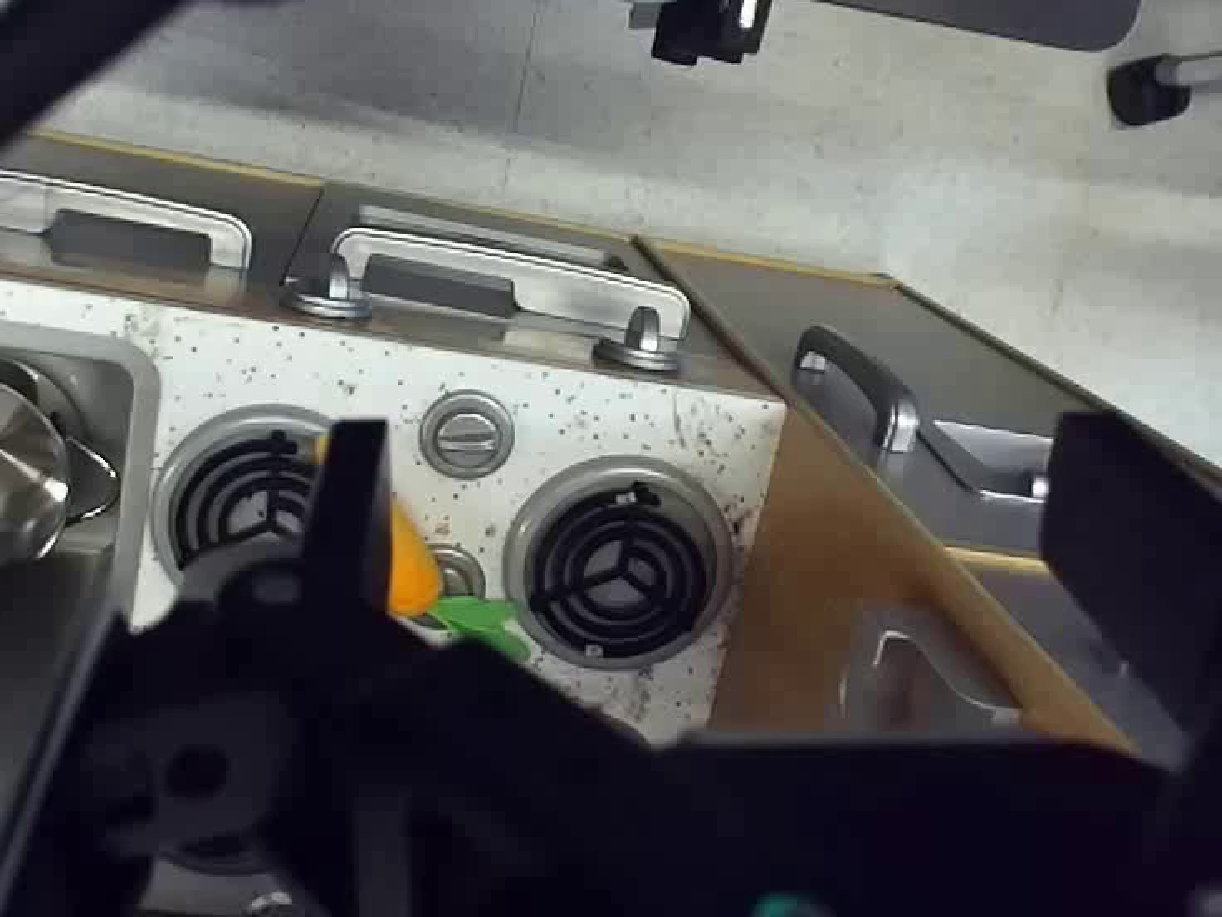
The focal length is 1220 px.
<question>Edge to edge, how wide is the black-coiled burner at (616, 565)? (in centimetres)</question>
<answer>10.6 centimetres</answer>
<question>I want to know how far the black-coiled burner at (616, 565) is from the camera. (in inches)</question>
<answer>27.0 inches</answer>
